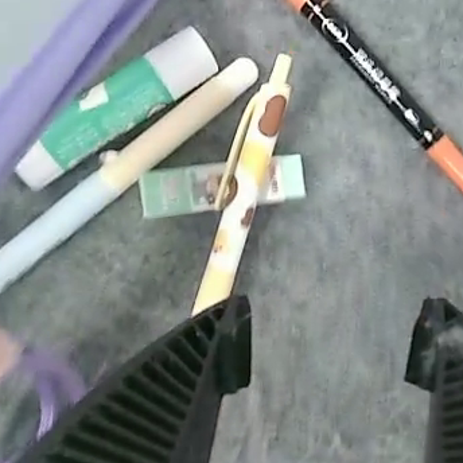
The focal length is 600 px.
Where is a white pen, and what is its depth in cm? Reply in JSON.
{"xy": [216, 94], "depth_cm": 22.8}
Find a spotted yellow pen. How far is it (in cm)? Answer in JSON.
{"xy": [252, 151], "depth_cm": 20.9}
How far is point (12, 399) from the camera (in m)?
0.219
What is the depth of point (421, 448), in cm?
22.9
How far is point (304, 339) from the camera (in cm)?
23.0
